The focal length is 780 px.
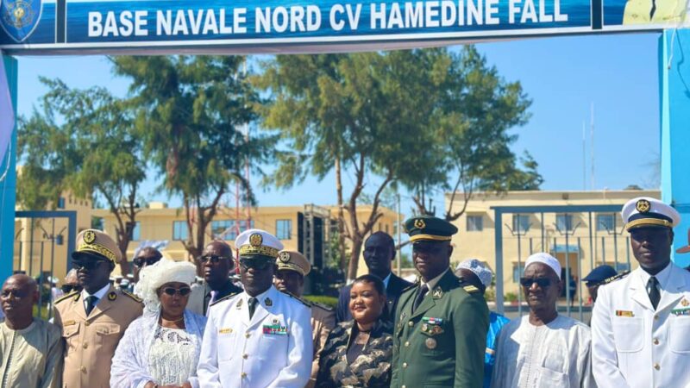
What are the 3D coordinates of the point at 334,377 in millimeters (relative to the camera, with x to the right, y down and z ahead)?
(-63, 1070, 4582)

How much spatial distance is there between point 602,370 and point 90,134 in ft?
68.1

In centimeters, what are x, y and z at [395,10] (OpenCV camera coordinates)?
(47, -170, 726)

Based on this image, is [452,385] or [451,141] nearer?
[452,385]

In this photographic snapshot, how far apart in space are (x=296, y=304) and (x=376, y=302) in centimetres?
54

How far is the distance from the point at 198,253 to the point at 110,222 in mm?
19106

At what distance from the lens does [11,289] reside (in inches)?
195

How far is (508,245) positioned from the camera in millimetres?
32688

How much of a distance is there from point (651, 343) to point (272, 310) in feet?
7.07

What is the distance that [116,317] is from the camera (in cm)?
516

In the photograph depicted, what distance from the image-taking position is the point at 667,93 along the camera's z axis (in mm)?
6832

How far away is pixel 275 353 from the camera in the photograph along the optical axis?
4.66m

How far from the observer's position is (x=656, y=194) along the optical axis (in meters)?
28.1

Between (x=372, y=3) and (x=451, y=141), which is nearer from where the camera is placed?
(x=372, y=3)

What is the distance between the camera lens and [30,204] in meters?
23.2

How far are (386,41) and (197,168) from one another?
1491 centimetres

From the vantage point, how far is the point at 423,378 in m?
4.18

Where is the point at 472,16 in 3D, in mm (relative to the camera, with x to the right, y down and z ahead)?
(1150, -1602, 7094)

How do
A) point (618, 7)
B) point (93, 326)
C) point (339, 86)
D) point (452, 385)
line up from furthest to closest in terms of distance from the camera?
point (339, 86), point (618, 7), point (93, 326), point (452, 385)

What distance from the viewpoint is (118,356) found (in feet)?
16.0

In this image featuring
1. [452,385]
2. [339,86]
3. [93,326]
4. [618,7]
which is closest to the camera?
[452,385]

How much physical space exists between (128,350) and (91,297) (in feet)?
1.82
